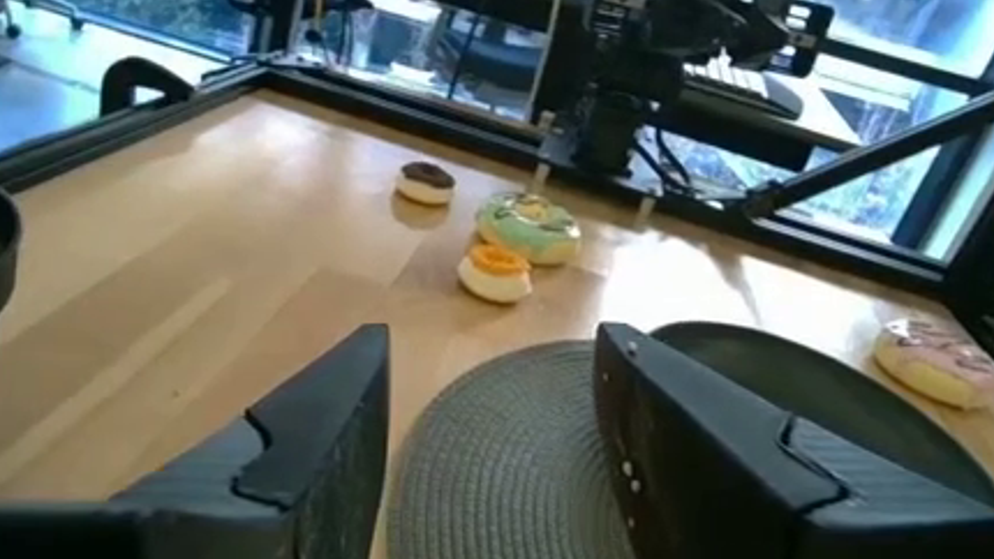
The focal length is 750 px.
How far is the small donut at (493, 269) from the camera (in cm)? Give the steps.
Physical size ~ 4.7 cm
Edges: (458, 274), (528, 274)
Size in pixels = 528 - 458 = 70 px
Distance = focal length * physical size / size in pixels = 750 * 4.7 / 70 = 50.4 cm
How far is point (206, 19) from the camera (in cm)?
323.0
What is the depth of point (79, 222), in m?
0.463
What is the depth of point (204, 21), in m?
3.238
